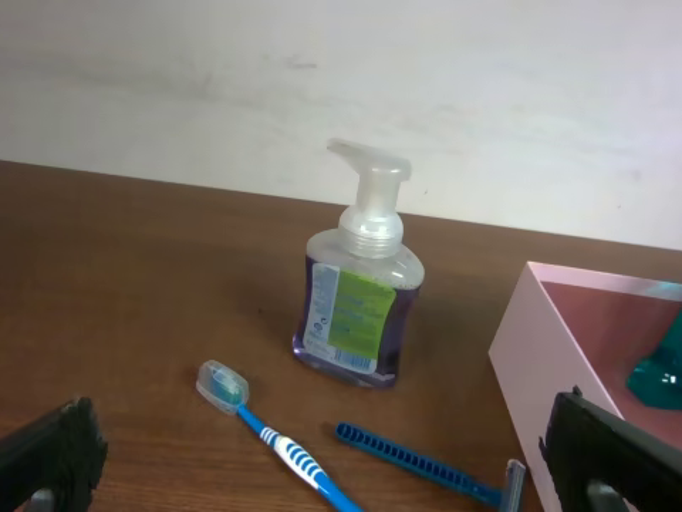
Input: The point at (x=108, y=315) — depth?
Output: The z-distance from the camera to the point at (x=108, y=315) is 367 mm.
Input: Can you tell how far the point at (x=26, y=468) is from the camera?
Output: The camera is separated from the point at (x=26, y=468) by 71 mm.
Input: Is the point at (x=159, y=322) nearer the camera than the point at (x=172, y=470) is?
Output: No
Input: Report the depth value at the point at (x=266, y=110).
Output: The depth of the point at (x=266, y=110) is 570 mm.
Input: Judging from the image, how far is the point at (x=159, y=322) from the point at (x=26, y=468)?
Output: The distance from the point at (x=159, y=322) to the point at (x=26, y=468) is 315 mm.
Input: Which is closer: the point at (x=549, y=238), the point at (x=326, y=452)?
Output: Of the point at (x=549, y=238) and the point at (x=326, y=452), nearest the camera position is the point at (x=326, y=452).
